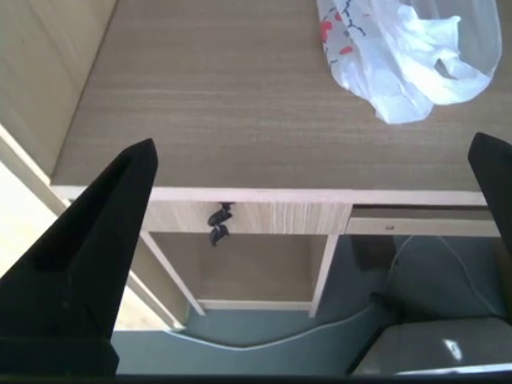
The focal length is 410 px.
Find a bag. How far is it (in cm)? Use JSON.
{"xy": [440, 52], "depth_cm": 36.2}
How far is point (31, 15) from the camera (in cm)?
37.4
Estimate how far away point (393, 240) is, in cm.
111.8
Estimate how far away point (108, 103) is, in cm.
46.3
